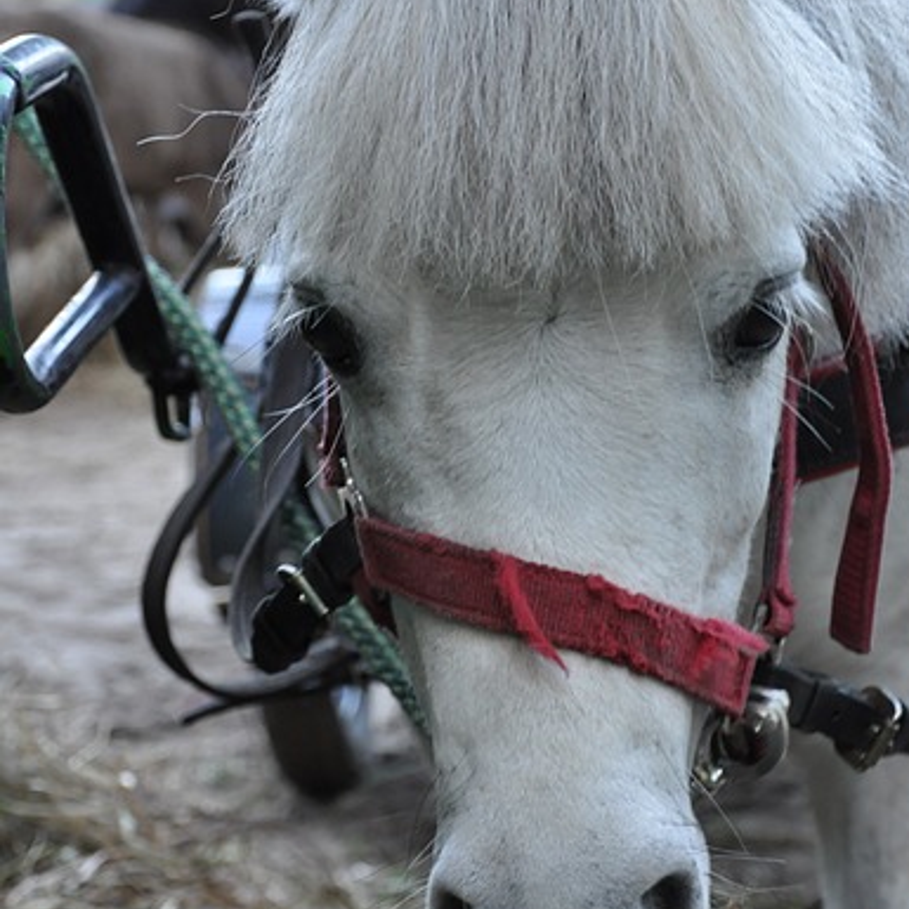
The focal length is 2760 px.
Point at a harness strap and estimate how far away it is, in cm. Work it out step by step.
Pixel: (867, 471)
Endpoints: (825, 253), (862, 650)
Size in pixels = √((862 − 825)² + (650 − 253)²) = 399 px
Actual size ≈ 18.2 cm
Distance from the camera = focal length × actual size ÷ size in pixels = 2760 × 18.2 ÷ 399 = 125.9 cm
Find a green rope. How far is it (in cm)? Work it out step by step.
Pixel: (296, 513)
Endpoints: (149, 263), (423, 726)
Size in pixels = √((423 − 149)² + (726 − 263)²) = 538 px
Actual size ≈ 29.7 cm
Distance from the camera = focal length × actual size ÷ size in pixels = 2760 × 29.7 ÷ 538 = 152.4 cm
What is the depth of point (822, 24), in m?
1.16
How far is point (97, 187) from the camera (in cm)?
145.4
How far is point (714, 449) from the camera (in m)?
1.10
